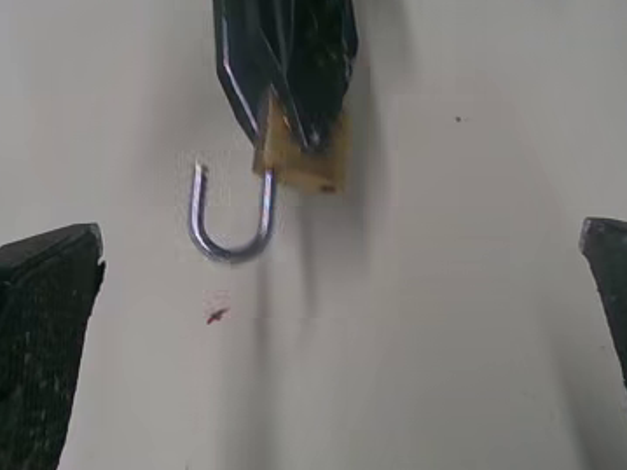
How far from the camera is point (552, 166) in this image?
0.17m

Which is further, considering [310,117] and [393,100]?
[393,100]

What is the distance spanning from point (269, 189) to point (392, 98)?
63 millimetres

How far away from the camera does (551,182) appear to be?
0.17m

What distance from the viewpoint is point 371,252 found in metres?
0.18

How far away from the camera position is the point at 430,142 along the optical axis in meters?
0.19

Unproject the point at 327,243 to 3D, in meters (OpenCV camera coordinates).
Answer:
(0.004, 0.002, 0.188)

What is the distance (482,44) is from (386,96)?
0.03 m

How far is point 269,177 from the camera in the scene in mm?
159

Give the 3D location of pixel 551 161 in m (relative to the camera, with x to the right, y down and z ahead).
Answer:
(0.059, -0.018, 0.173)

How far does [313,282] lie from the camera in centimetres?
18.3

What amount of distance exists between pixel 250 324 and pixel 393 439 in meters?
0.05

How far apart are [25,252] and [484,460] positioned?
10.1 centimetres

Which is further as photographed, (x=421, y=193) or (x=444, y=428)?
(x=421, y=193)

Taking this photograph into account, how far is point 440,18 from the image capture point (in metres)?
0.22

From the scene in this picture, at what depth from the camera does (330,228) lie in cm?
19.0

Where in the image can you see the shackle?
(229, 219)
